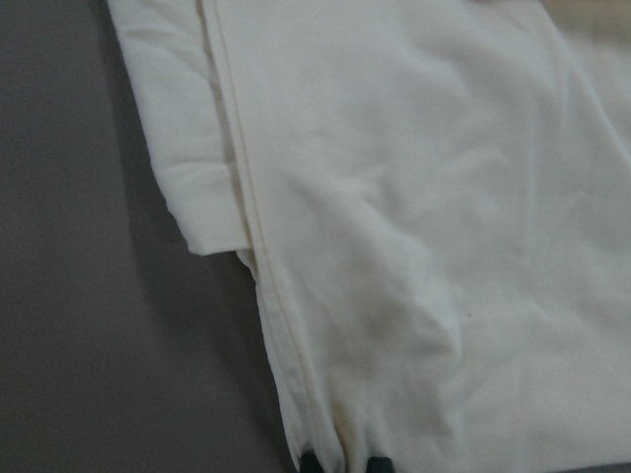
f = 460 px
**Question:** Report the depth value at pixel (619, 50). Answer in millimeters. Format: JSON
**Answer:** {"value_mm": 182}

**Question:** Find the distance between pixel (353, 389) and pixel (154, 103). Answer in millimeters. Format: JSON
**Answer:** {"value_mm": 109}

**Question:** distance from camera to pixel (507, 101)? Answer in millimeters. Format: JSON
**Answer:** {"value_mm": 171}

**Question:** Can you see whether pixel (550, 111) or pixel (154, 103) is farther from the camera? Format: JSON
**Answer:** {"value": "pixel (550, 111)"}

